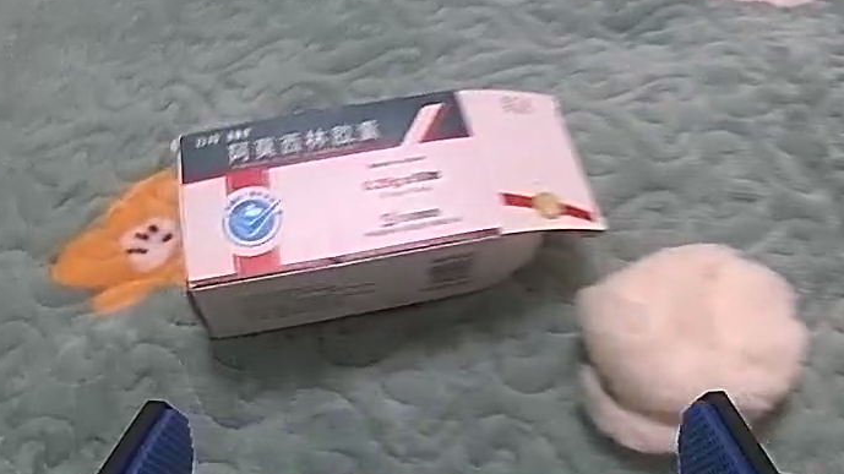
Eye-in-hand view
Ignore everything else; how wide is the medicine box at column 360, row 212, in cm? 7.2
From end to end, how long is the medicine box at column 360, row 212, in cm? 13.9
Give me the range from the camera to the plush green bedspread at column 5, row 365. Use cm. 25.2
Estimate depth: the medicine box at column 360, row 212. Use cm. 24.2
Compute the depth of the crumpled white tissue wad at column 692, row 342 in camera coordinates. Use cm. 23.0
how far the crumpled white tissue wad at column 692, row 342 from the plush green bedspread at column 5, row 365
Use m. 0.248
